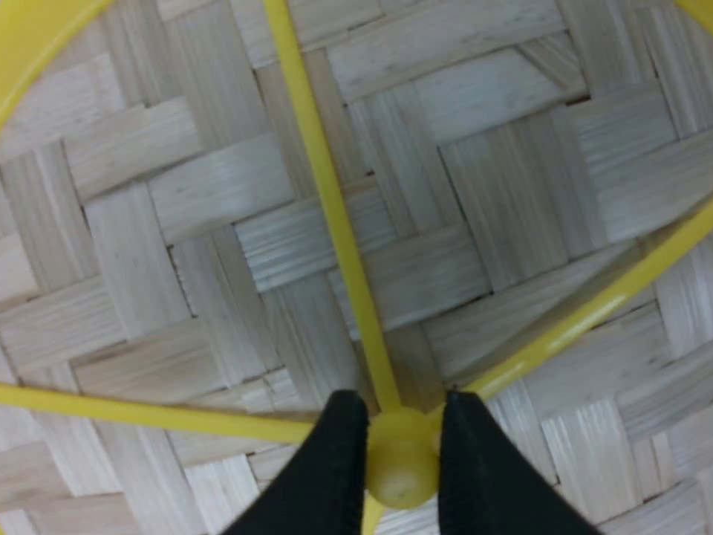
The z-distance from the camera to point (x=424, y=273) is 128 mm.
Point (x=600, y=166) has a depth from the camera of 125 mm.
By my estimate, point (x=267, y=272) is 126 mm from the camera.
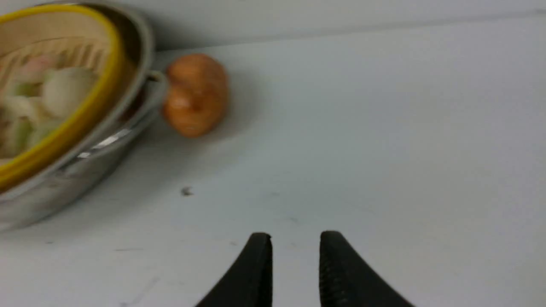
The z-distance from the camera to point (x=258, y=253) is 99 mm.
Point (x=471, y=82) has a depth from the camera of 351 mm.
By my estimate, point (x=255, y=47) is 430 mm from the camera.
